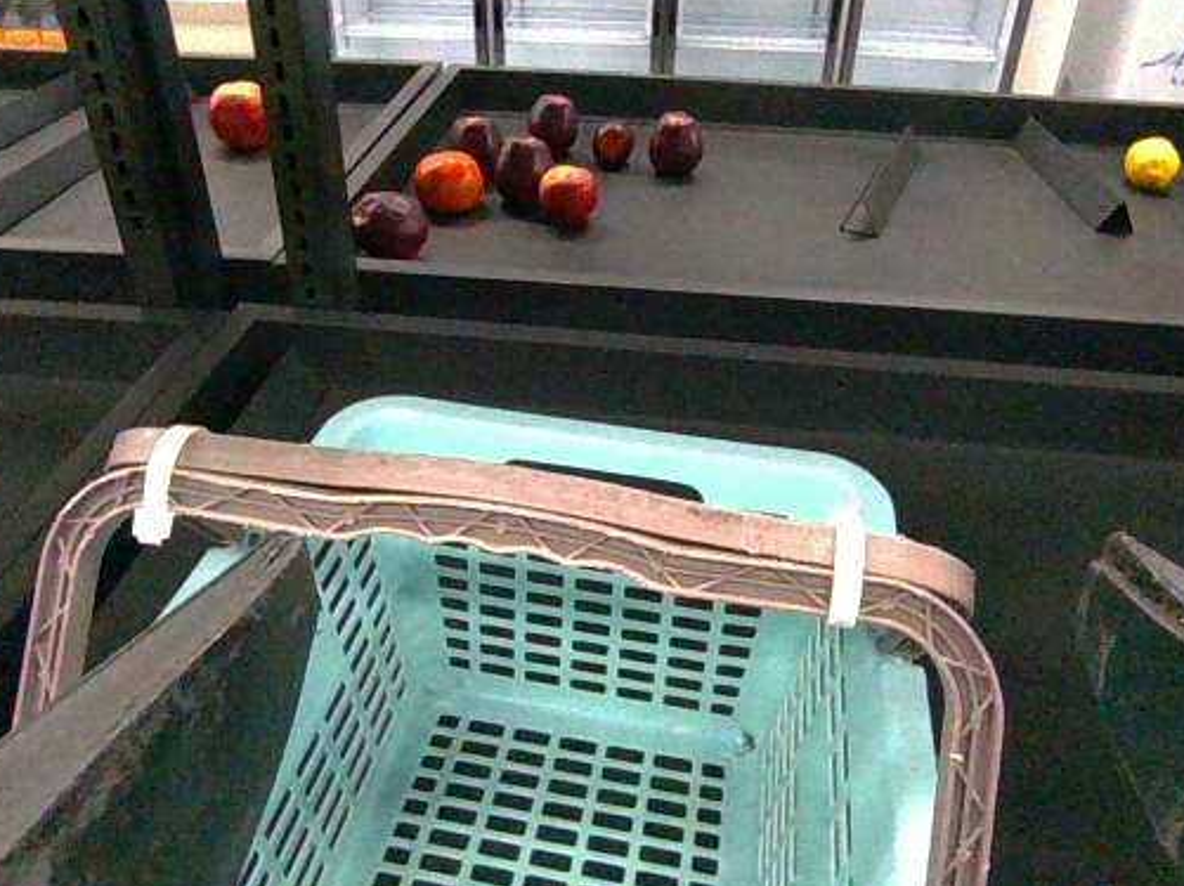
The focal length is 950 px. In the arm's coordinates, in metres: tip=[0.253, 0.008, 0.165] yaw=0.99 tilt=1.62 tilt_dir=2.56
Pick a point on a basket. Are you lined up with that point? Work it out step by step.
Basket: at (797, 471)
Spot straight below the gripper: below the image
Offset right in the image ≈ 0.097 m
Offset up in the image ≈ 0.327 m
Image right, in the arm's axes = (cos(yaw), sin(yaw)) = (cos(0.99), sin(0.99)) = (0.549, 0.836)
Image up, in the arm's axes = (-sin(yaw), cos(yaw)) = (-0.836, 0.549)
Move = offset right · image right + offset up · image up = 0.097 · (0.549, 0.836) + 0.327 · (-0.836, 0.549) = (-0.220, 0.261) m
Target = tip + move = (0.253, 0.008) + (-0.220, 0.261) = (0.033, 0.269) m
Length of the move = √((-0.220)² + 0.261²) = 0.341 m
Lined up (within 0.02 m)? 0.341 ≥ 0.02, so no
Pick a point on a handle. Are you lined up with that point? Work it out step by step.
Handle: at (540, 506)
Spot straight below the gripper: below the image
Offset right in the image ≈ -0.024 m
Offset up in the image ≈ 0.143 m
Image right, in the arm's axes = (cos(yaw), sin(yaw)) = (cos(0.99), sin(0.99)) = (0.549, 0.836)
Image up, in the arm's axes = (-sin(yaw), cos(yaw)) = (-0.836, 0.549)
Move = offset right · image right + offset up · image up = -0.024 · (0.549, 0.836) + 0.143 · (-0.836, 0.549) = (-0.133, 0.058) m
Target = tip + move = (0.253, 0.008) + (-0.133, 0.058) = (0.120, 0.066) m
Length of the move = √((-0.133)² + 0.058²) = 0.145 m
Lined up (within 0.02 m)? 0.145 ≥ 0.02, so no
